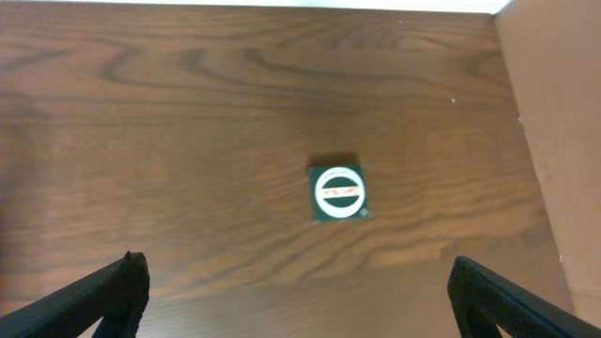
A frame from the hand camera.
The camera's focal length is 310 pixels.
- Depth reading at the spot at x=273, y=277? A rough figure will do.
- 13 inches.
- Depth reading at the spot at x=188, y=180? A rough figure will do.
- 13 inches.
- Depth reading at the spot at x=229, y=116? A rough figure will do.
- 14 inches.
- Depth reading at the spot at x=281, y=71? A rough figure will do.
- 15 inches.
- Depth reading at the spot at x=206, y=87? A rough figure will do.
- 14 inches.
